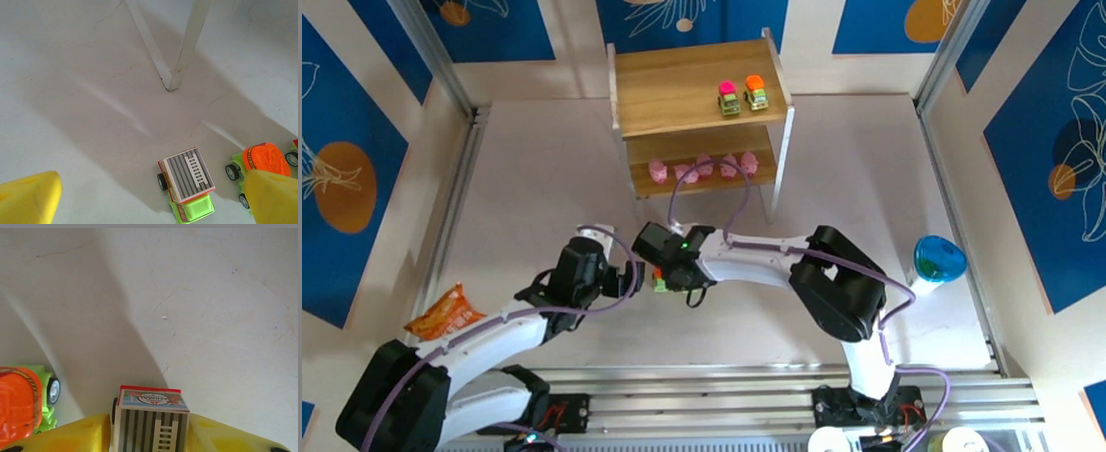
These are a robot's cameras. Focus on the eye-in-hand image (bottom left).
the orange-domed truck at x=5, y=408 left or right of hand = left
